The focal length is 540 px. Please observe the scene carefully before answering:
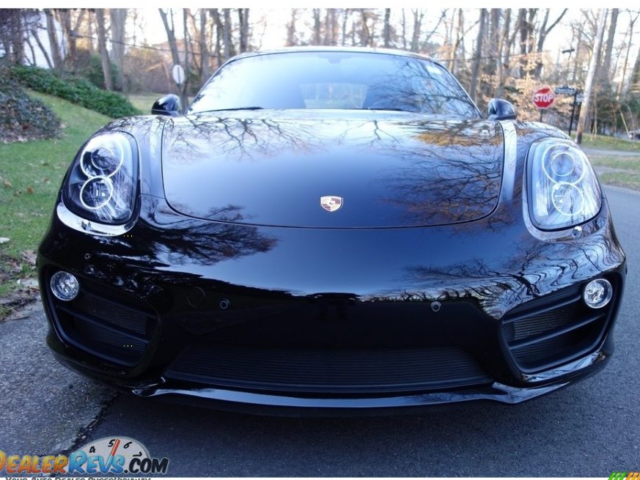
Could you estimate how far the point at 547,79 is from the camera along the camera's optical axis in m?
33.3

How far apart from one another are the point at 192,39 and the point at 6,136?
99.6ft

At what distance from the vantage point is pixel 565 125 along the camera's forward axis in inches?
1236

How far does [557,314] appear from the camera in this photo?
164cm

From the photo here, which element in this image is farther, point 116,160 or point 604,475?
point 116,160

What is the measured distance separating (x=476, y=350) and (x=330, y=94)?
5.88 feet

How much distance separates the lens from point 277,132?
216 centimetres

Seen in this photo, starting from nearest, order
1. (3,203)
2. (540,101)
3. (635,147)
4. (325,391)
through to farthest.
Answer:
(325,391) < (3,203) < (540,101) < (635,147)

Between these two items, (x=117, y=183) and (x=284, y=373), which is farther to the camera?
(x=117, y=183)

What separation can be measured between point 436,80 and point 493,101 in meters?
0.34

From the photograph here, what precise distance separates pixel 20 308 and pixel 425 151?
87.3 inches

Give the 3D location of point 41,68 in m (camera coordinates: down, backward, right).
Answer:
(-4.79, -15.27, -7.78)

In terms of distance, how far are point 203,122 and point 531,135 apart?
1.35 metres

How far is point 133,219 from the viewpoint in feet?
5.54

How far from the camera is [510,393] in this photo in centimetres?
158

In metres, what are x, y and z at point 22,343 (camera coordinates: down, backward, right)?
(0.46, -2.41, -1.31)

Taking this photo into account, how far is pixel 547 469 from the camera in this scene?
5.25 feet

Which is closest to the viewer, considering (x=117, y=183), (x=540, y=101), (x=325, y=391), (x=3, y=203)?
(x=325, y=391)

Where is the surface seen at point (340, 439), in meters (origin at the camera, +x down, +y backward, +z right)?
(0.65, -1.75, 0.07)

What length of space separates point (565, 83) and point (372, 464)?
118 feet

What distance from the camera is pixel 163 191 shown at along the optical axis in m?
1.77

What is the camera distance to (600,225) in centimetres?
177

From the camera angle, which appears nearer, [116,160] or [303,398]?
[303,398]
